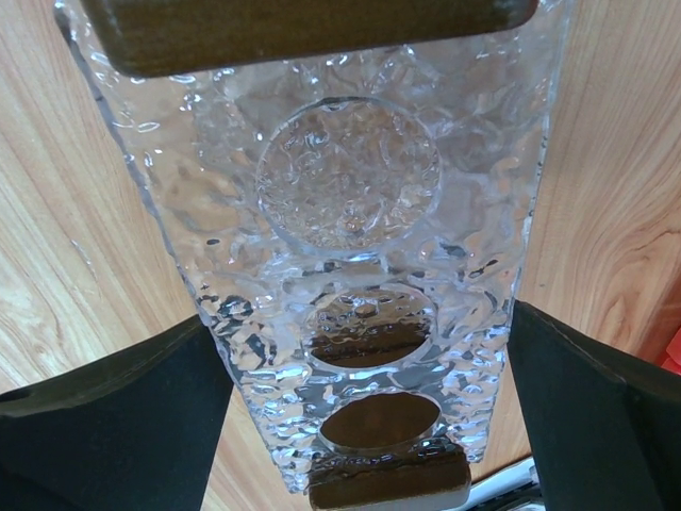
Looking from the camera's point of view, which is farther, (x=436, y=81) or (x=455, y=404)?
(x=455, y=404)

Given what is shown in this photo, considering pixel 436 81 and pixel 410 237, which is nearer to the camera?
pixel 436 81

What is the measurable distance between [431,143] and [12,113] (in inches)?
5.38

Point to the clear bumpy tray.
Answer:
[354,212]

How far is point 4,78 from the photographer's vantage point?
0.140 m

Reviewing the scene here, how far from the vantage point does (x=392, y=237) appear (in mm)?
93

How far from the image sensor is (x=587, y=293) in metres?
0.222

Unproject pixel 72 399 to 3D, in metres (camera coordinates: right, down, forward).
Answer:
(-0.041, 0.022, 0.073)

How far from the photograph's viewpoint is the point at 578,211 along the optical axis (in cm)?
18.7

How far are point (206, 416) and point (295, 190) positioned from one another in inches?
2.75

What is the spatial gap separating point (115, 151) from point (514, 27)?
13.7 cm

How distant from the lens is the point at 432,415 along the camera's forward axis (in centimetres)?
14.7

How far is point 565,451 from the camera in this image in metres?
0.096

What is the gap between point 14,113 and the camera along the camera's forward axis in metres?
0.147

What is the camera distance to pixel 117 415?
0.080 meters

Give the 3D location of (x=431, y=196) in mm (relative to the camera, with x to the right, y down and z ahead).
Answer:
(18, -11, 87)

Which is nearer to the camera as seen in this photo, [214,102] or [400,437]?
[214,102]

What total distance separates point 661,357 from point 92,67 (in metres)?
0.318
